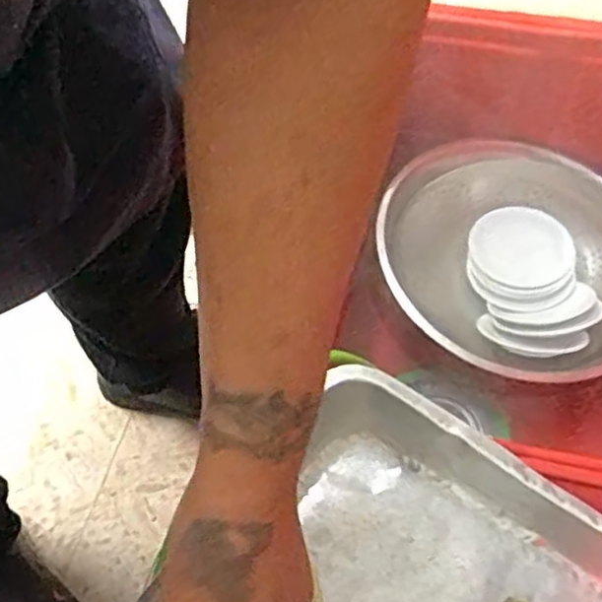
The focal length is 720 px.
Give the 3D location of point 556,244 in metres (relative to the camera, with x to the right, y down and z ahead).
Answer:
(0.342, -0.071, 1.007)

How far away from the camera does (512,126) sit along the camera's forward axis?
1029mm

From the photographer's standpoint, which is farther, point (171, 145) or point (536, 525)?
point (171, 145)

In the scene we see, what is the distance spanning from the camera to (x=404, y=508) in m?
0.536

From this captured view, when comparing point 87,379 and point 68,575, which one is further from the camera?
point 87,379

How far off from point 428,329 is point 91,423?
1.670ft

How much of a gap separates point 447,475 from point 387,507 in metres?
0.051

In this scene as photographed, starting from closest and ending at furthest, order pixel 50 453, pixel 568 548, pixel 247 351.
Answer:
pixel 247 351 → pixel 568 548 → pixel 50 453

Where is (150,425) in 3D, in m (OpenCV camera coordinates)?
(-0.222, 0.183, 1.034)

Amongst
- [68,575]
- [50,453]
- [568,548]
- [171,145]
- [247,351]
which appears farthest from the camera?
[50,453]

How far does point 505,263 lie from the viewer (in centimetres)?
99.4

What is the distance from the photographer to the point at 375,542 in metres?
0.522

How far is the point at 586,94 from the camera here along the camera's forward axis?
3.266 ft

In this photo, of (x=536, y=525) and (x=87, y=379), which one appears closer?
(x=536, y=525)

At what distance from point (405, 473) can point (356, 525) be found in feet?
0.189

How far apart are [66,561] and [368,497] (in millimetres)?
550

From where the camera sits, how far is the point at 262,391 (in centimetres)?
31.9

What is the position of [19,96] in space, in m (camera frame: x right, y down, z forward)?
(-0.181, -0.129, 0.474)

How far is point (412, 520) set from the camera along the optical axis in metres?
0.531

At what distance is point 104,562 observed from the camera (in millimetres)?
908

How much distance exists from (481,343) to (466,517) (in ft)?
1.441

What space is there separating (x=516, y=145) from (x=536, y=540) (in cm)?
65.4

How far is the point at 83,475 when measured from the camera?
98.1 centimetres
